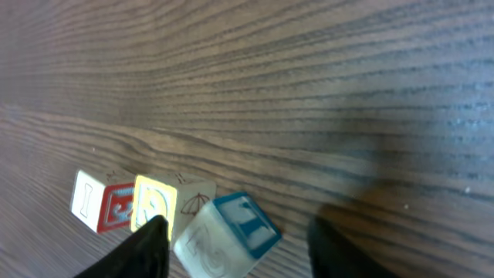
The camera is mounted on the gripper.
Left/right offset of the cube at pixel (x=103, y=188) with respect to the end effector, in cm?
left by 8.1

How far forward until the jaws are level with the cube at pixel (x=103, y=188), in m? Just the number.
0.045

